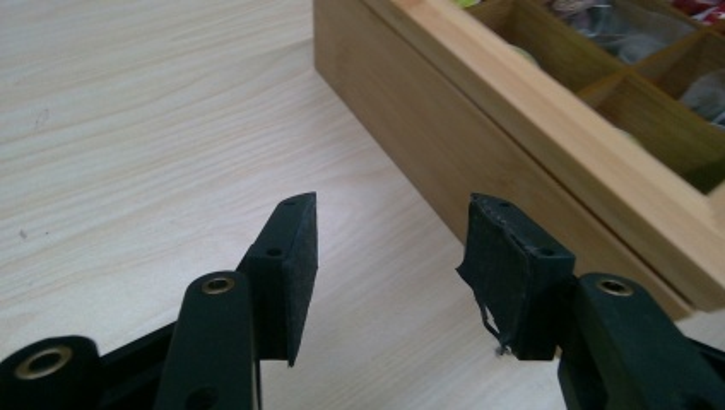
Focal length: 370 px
Given 70 millimetres, is the box wall at (477, 128) nearer the camera than that? -> No
How far is the surface at (614, 269) away from the surface at (462, 205)? -> 72 millimetres
Could you check which is nearer to the camera, the surface at (542, 169) or the surface at (462, 205)? -> The surface at (542, 169)
How much distance separates the camera from the surface at (606, 36)? -> 186 millimetres
Let me know the depth of the surface at (387, 118). -> 207 millimetres
What is the distance between the camera and the surface at (38, 147)? -> 209 millimetres
Work out how far the surface at (127, 17) is from the camera's viewpoint. -> 277 millimetres
Under 200 millimetres from the camera, the surface at (614, 269)? -> Yes
